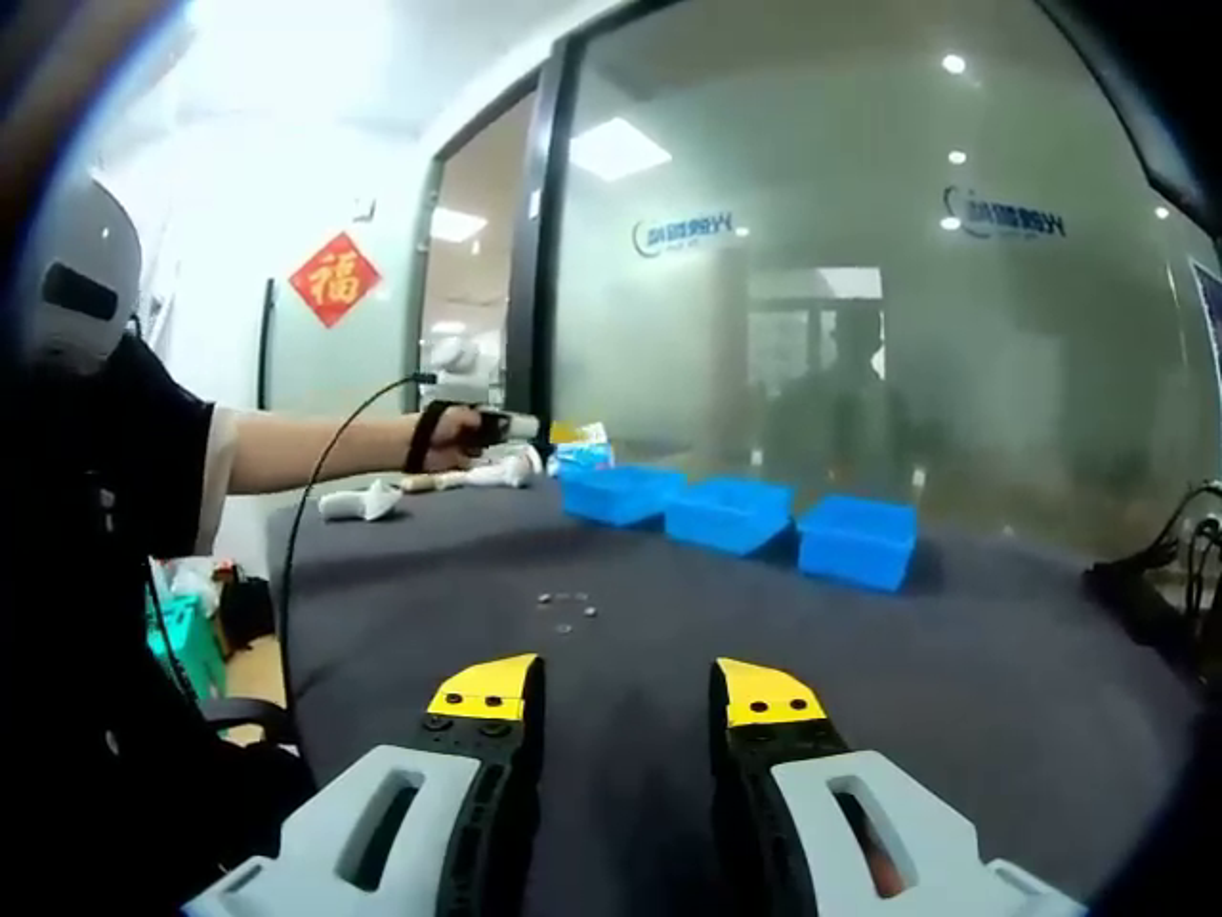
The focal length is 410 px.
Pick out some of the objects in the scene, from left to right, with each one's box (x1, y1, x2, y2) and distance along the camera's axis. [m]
blue plastic bin: [561, 466, 685, 527], 0.517 m
blue plastic bin: [664, 478, 792, 556], 0.422 m
blue plastic bin: [798, 495, 916, 592], 0.330 m

